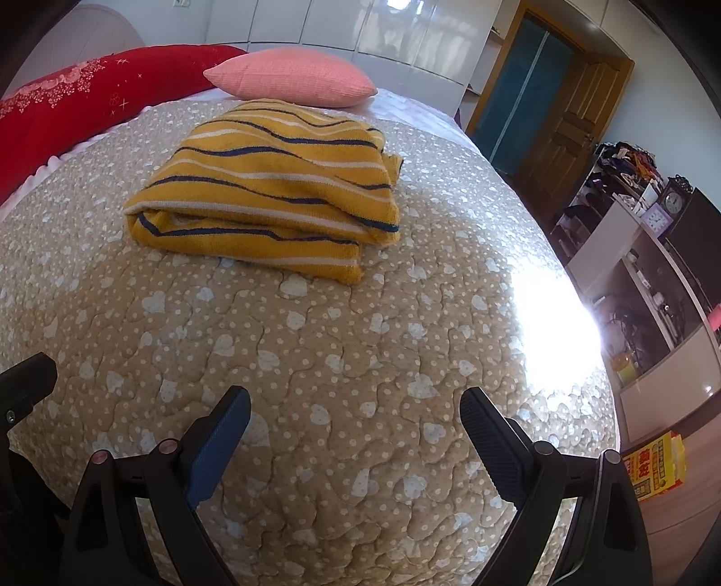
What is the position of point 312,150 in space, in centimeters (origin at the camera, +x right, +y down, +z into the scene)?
(-3.4, -12.5, 18.8)

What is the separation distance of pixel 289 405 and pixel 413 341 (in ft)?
0.275

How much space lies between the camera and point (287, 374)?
139mm

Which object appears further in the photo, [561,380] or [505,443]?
[561,380]

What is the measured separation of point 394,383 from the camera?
0.491ft

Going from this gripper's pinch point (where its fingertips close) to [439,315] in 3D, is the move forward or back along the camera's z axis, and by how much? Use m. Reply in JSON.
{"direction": "forward", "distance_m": 0.059}

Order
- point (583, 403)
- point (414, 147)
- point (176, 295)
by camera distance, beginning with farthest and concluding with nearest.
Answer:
point (414, 147)
point (583, 403)
point (176, 295)

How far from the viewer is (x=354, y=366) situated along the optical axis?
150 mm

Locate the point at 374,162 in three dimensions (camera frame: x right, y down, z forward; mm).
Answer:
(14, -111, 185)

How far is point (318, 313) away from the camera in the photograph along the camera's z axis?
167 mm

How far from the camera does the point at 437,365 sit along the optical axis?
16.1 cm

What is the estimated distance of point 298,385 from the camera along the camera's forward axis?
137mm

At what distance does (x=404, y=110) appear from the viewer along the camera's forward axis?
0.724 meters

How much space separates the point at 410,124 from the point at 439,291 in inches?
24.82

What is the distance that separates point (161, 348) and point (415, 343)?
0.150 meters

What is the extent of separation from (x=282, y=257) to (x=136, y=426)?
131 millimetres

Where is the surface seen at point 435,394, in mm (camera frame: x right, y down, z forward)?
(46, 48, 149)

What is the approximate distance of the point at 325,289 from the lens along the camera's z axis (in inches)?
7.09

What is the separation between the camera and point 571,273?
1.293 metres

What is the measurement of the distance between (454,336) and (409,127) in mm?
563

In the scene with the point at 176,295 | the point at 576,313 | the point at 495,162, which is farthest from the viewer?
the point at 495,162

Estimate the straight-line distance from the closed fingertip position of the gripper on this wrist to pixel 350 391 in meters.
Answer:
0.013

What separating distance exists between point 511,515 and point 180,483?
0.172m

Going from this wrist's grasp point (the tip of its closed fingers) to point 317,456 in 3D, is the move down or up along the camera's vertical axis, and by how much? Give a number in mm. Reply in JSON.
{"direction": "down", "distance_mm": 32}

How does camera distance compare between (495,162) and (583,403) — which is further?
(495,162)

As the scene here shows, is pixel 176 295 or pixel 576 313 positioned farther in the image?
pixel 576 313

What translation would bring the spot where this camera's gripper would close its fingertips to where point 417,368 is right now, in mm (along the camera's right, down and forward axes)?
(36, -3, 29)
